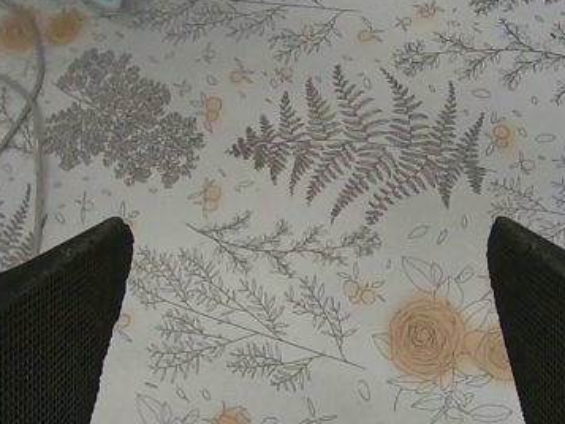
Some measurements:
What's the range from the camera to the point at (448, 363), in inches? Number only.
13.2
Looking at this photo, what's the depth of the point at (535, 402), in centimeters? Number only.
11.8
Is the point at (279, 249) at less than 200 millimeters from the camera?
No.
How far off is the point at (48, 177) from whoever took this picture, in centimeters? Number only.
42.7
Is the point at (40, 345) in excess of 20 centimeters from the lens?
No.
